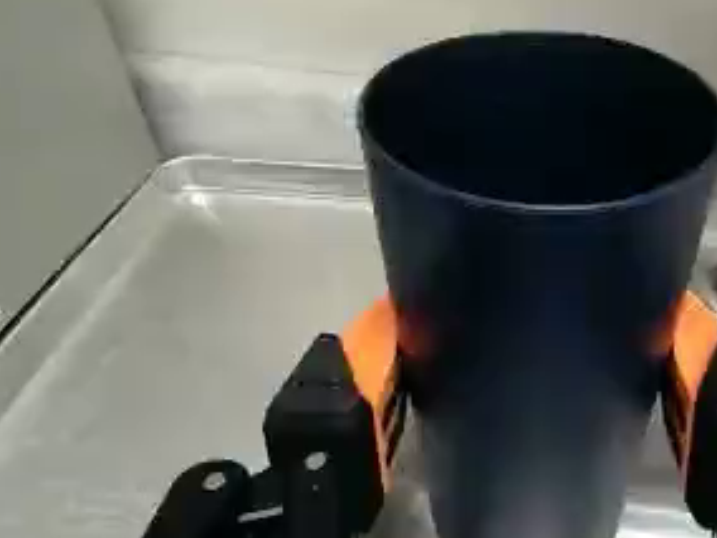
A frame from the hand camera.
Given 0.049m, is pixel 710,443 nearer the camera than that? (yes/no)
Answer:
no
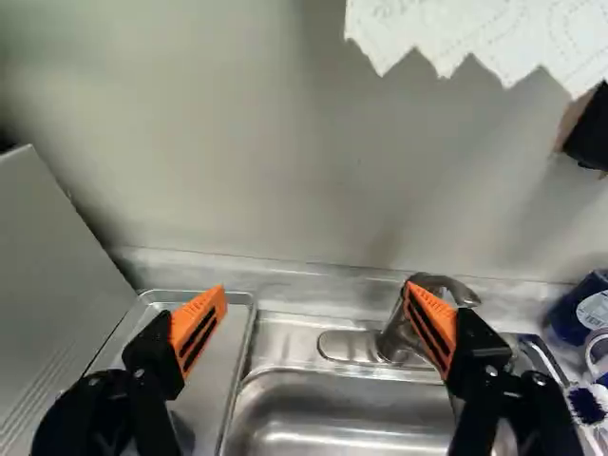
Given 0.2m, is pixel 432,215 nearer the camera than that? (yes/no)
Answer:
no
